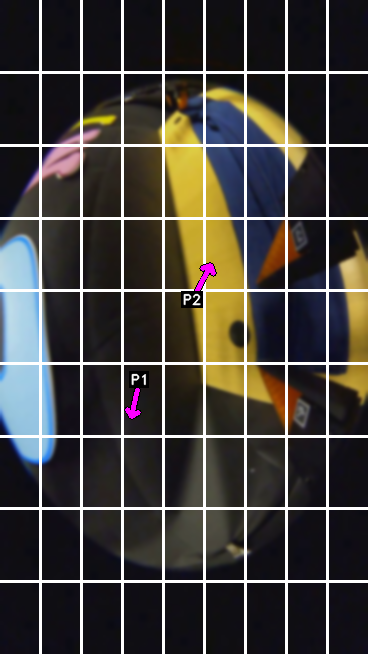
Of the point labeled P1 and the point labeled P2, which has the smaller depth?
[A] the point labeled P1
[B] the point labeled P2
A
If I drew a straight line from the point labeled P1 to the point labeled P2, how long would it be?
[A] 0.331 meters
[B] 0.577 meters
A
